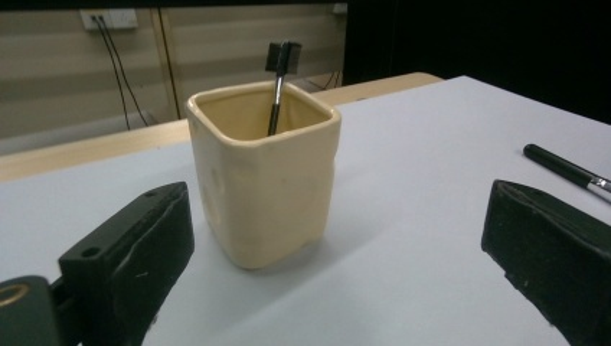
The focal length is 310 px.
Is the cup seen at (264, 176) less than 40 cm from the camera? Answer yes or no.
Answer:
Yes.
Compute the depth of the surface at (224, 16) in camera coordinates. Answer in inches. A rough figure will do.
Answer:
Estimated at 54 in.
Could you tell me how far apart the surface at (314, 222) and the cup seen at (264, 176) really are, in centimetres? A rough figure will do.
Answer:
About 7 cm.
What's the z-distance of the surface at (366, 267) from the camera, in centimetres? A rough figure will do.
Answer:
It's roughly 24 cm from the lens.
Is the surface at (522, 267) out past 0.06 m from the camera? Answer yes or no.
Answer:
Yes.
